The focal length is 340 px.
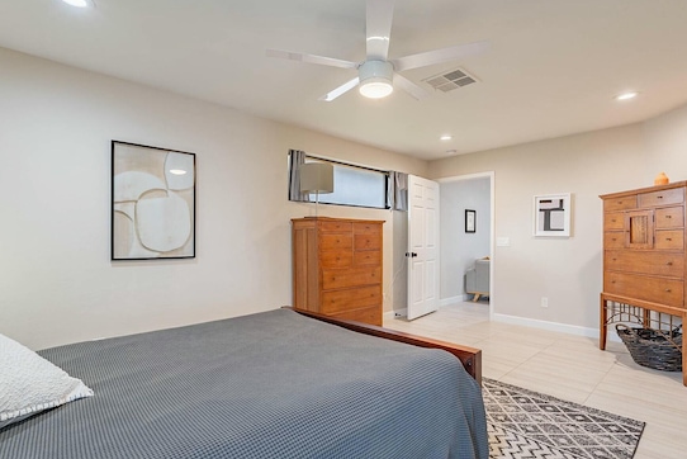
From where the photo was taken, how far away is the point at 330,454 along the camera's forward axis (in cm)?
102

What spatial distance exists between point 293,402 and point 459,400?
0.81 m

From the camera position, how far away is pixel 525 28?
2.16 metres

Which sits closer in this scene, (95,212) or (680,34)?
(680,34)

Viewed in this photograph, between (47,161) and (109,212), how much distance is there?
0.52m

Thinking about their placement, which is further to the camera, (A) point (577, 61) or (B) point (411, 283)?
(B) point (411, 283)

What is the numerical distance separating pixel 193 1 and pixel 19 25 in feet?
3.91

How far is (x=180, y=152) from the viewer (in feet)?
10.7

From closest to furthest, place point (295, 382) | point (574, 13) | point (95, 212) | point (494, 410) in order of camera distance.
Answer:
point (295, 382)
point (574, 13)
point (494, 410)
point (95, 212)

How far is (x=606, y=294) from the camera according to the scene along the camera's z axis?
11.6 feet

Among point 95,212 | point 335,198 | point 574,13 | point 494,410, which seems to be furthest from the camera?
point 335,198

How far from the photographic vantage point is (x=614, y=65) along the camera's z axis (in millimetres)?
2577

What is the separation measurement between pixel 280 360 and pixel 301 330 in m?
0.53

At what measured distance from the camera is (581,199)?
4.28m

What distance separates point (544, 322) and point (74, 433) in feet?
16.5

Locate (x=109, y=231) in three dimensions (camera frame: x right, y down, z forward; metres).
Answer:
(-1.91, 0.02, 2.89)

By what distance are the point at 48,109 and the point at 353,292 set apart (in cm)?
307

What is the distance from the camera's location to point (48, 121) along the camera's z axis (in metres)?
2.66

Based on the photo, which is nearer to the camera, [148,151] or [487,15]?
[487,15]

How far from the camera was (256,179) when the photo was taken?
12.5ft

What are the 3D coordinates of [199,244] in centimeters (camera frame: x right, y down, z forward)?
(-138, 15, 336)

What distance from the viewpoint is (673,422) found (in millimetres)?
2188

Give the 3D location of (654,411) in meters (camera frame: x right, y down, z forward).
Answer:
(2.22, 1.30, 2.34)
